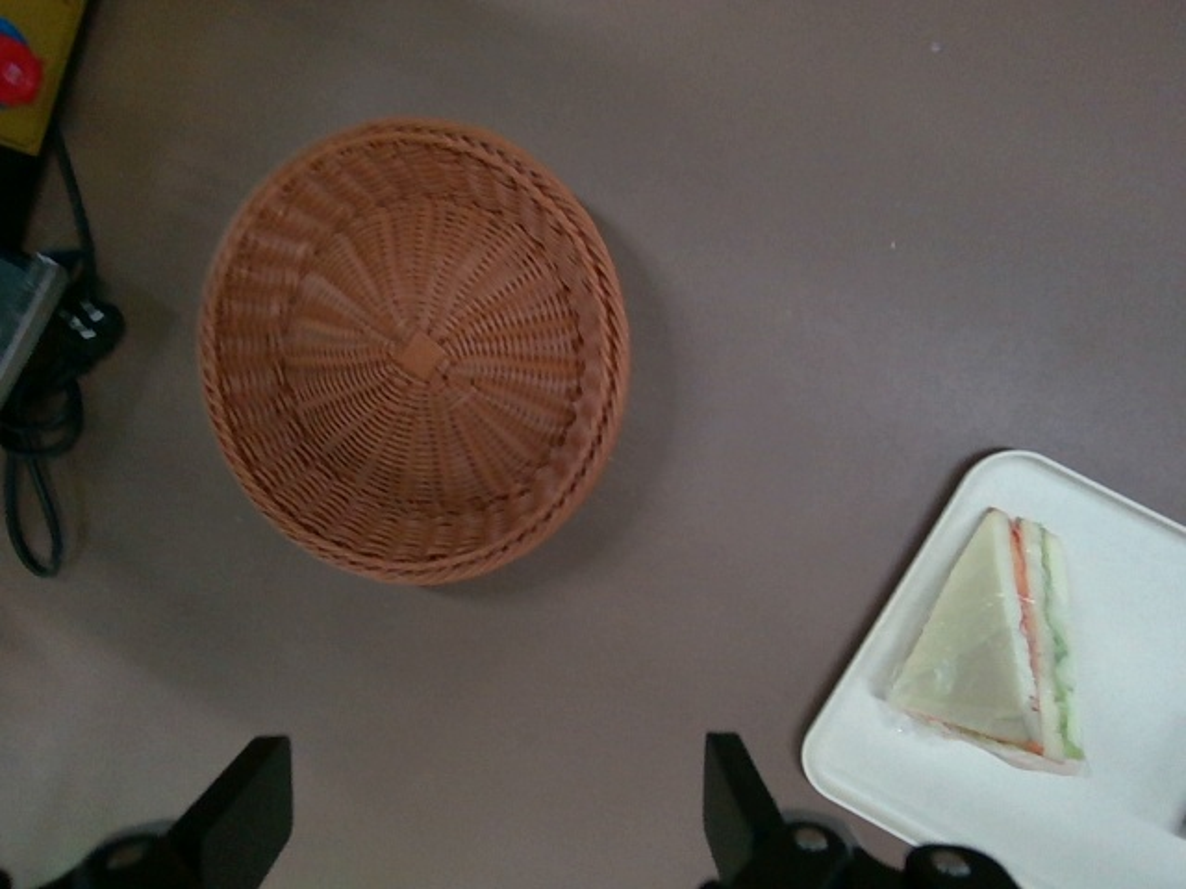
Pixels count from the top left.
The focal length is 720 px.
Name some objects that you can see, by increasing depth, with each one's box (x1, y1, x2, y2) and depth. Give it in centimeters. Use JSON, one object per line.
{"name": "white square plate", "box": [802, 452, 1186, 889], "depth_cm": 46.1}
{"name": "brown wicker basket", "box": [200, 120, 628, 583], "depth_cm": 48.9}

